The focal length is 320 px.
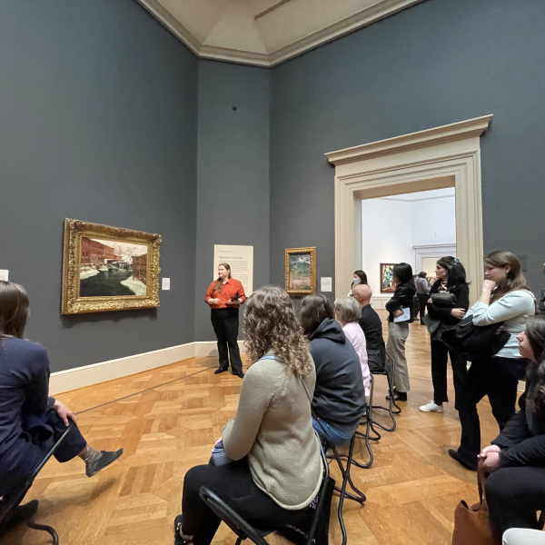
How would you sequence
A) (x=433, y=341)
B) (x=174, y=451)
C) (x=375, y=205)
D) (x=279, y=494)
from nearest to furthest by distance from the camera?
(x=279, y=494)
(x=174, y=451)
(x=433, y=341)
(x=375, y=205)

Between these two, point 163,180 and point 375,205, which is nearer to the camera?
point 163,180

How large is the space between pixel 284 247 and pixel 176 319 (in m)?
2.50

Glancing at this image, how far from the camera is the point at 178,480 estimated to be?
224cm

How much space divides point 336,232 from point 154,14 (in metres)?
4.85

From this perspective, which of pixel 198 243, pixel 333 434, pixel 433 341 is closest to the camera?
pixel 333 434

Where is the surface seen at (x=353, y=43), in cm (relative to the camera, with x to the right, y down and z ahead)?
(150, -422, 587)

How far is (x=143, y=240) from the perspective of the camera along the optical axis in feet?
17.1

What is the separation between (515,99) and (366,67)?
2469 mm

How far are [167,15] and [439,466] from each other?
7437 mm

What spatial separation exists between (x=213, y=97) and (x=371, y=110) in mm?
3181

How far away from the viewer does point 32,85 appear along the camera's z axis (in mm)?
3861

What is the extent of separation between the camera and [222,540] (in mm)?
1747

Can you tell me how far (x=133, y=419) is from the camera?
3285mm

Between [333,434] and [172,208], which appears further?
[172,208]

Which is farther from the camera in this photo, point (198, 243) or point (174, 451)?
point (198, 243)

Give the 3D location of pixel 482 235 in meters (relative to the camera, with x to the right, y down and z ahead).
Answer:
(3.04, -0.53, 4.62)

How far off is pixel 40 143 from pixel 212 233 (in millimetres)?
3068

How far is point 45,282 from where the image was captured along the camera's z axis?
13.1ft

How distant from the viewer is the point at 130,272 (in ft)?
16.4

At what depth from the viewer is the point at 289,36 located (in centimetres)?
639

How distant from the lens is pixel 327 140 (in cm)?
607

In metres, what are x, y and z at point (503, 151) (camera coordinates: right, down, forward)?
(3.27, -1.72, 4.52)
